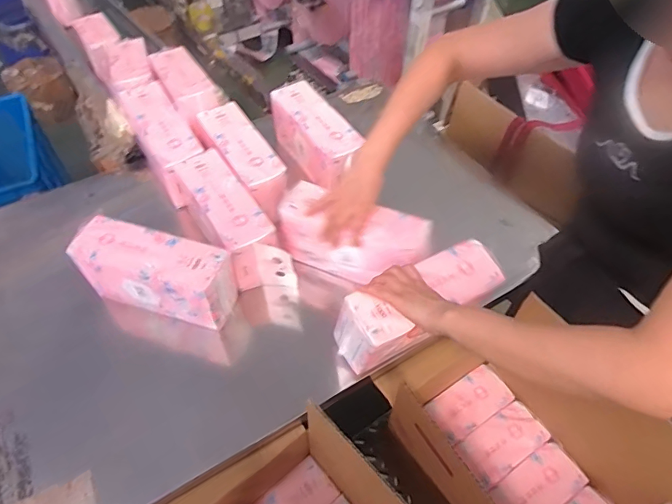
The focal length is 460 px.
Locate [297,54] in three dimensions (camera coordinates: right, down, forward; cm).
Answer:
(-19.7, -100.5, 232.1)

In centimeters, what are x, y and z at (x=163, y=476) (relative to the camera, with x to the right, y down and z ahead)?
(-26.0, 33.9, 69.0)

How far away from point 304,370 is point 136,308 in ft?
1.06

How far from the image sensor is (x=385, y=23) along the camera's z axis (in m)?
1.80

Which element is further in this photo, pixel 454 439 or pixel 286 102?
pixel 286 102

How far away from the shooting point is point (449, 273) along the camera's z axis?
2.316ft

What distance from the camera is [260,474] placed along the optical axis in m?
0.70

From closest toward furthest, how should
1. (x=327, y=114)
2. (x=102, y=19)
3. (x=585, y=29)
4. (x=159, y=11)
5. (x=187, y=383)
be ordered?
1. (x=585, y=29)
2. (x=187, y=383)
3. (x=327, y=114)
4. (x=102, y=19)
5. (x=159, y=11)

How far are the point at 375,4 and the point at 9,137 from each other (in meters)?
1.44

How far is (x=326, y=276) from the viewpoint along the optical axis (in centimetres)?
87.7

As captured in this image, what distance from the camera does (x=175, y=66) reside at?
107.4 cm

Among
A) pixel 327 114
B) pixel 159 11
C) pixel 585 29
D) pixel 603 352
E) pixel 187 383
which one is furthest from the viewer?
pixel 159 11

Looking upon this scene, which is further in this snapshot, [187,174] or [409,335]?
[187,174]

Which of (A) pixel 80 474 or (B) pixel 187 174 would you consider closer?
(A) pixel 80 474

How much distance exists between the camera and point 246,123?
3.061 feet

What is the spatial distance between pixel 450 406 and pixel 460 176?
49.9 cm

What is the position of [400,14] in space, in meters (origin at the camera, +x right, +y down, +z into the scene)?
(0.241, -0.888, 1.706)

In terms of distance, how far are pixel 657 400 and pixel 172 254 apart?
654mm

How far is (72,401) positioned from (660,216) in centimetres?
83.5

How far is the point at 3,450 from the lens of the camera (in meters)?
0.65

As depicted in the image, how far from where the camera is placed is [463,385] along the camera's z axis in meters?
0.90

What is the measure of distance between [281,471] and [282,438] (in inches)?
4.10

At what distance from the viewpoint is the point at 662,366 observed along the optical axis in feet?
1.28
